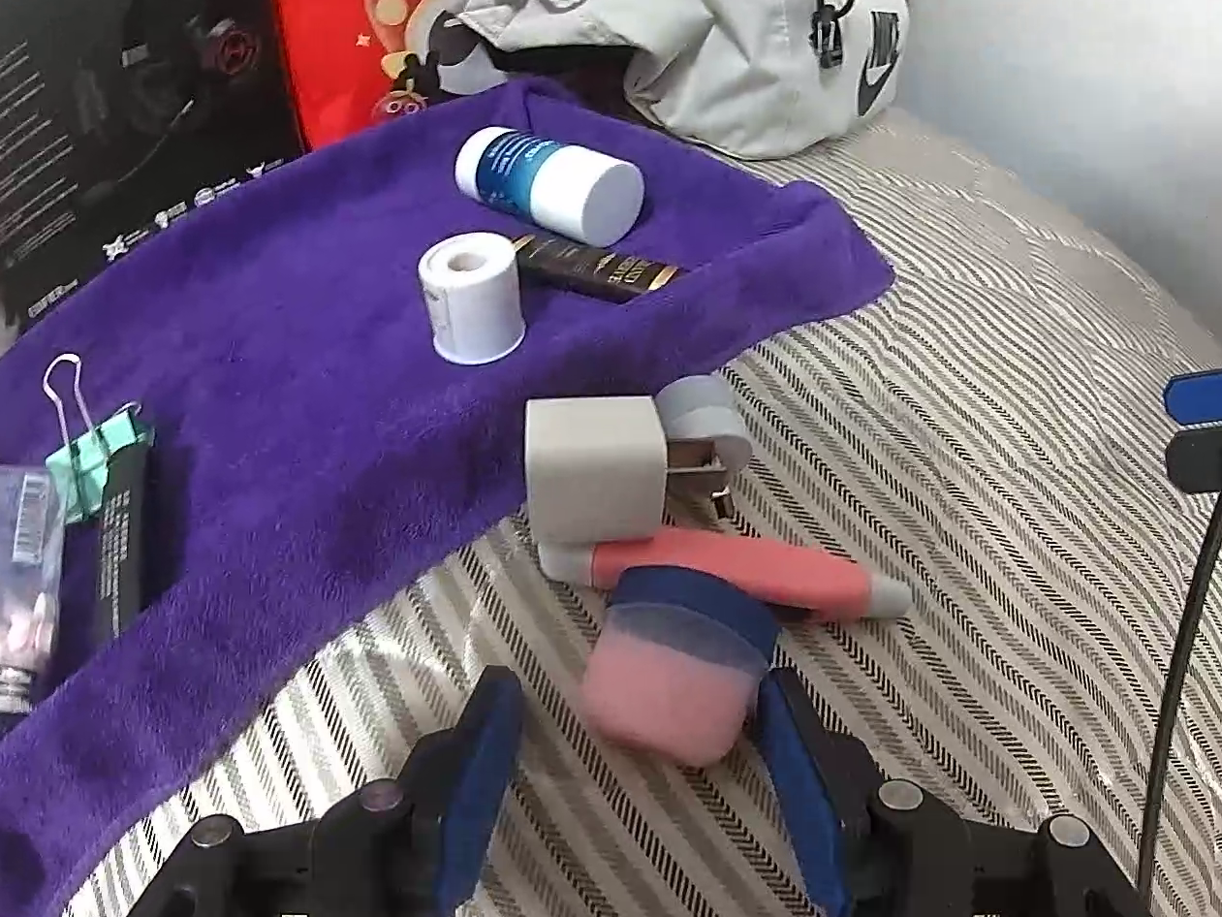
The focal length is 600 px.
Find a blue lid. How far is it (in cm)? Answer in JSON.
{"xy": [722, 602], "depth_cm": 11.7}
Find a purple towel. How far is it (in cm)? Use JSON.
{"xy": [323, 515], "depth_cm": 10.6}
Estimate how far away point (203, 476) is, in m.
0.146
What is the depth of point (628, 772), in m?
0.117
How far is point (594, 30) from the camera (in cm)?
20.2
